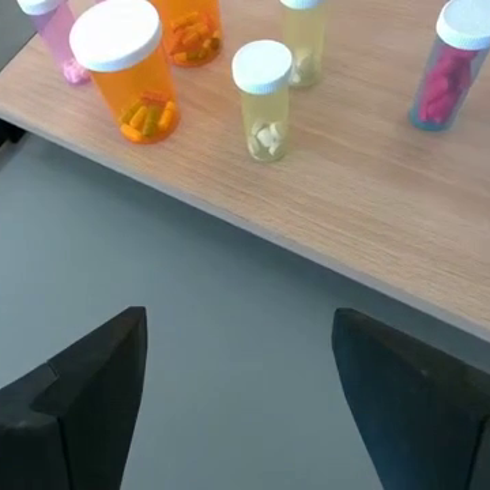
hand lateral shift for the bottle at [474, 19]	Right by 10 cm
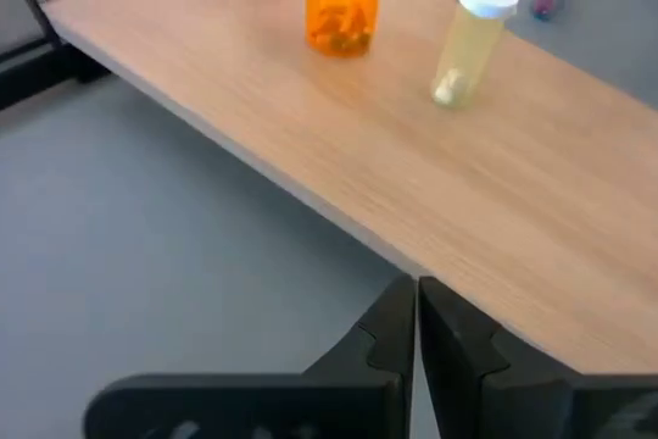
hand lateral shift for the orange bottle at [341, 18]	Left by 3 cm
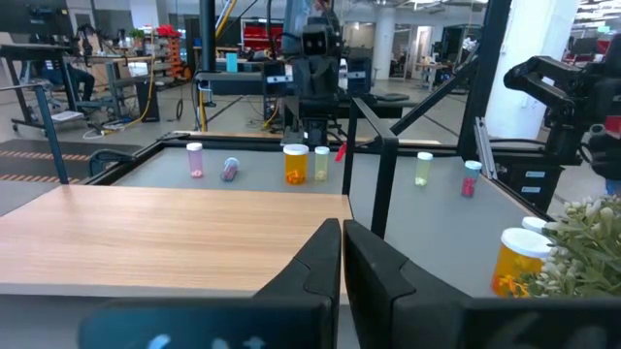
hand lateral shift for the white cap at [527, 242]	Right by 20 cm
